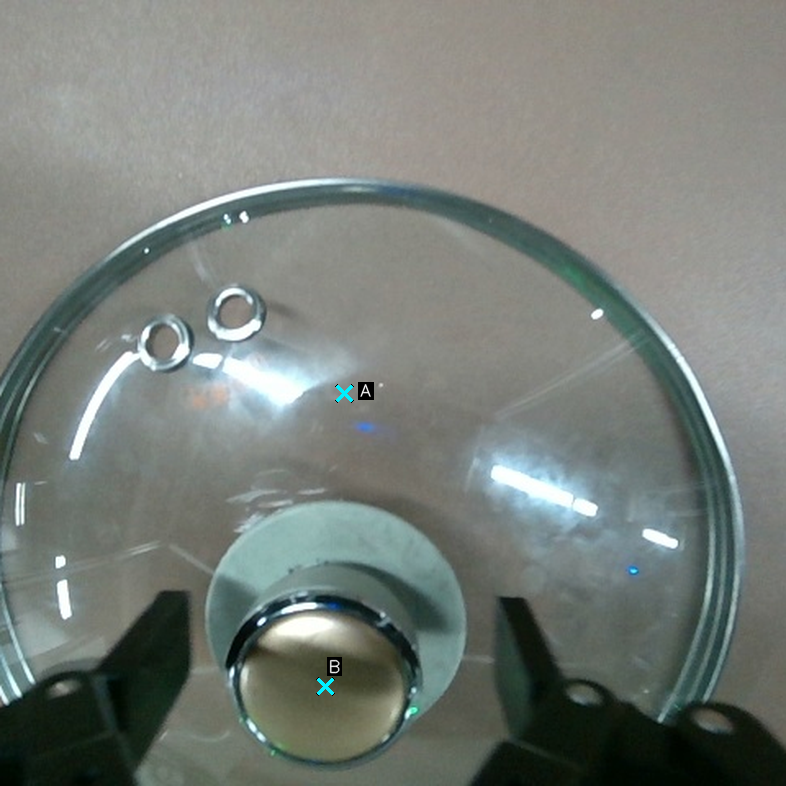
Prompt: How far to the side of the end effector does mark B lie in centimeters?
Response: 0.3 cm left

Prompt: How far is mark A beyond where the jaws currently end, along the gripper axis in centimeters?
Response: Around 3.7 cm

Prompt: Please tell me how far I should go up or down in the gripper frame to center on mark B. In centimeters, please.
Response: 0.2 cm down

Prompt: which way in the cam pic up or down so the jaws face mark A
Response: Up

